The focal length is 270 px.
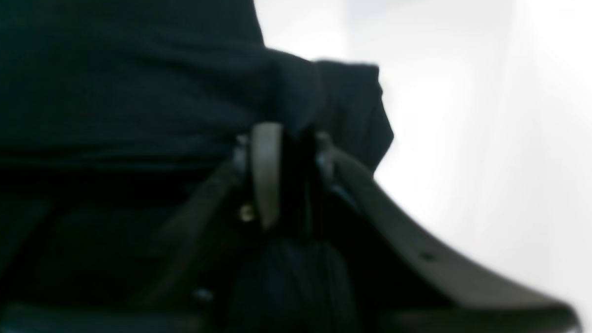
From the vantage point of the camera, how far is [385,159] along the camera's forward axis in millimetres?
159

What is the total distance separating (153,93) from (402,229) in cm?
12.5

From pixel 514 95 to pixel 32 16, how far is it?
0.289 m

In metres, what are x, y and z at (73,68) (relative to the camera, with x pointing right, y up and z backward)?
(-0.107, 0.047, -0.126)

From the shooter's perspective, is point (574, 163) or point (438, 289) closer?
point (438, 289)

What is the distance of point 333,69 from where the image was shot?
138mm

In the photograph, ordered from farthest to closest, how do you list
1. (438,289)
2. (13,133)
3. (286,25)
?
(286,25), (13,133), (438,289)

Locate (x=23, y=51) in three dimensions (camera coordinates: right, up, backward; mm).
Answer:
(-130, 55, -123)

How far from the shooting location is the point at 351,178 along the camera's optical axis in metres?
0.082

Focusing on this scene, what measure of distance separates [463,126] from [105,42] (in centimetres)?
21.0

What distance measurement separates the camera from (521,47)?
200 millimetres

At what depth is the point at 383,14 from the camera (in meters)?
0.177

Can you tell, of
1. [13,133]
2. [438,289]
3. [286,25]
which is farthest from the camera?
[286,25]

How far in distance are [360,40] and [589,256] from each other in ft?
0.698

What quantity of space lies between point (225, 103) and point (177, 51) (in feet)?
0.115

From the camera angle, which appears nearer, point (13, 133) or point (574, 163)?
point (13, 133)

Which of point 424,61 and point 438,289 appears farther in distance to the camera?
point 424,61

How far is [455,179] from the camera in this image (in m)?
0.169

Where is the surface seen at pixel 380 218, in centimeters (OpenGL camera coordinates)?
(2.1, -1.3, -6.7)

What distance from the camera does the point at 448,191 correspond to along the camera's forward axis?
16.6cm

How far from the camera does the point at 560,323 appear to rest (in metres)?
0.041

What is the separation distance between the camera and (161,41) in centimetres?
13.1

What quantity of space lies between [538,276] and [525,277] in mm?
10
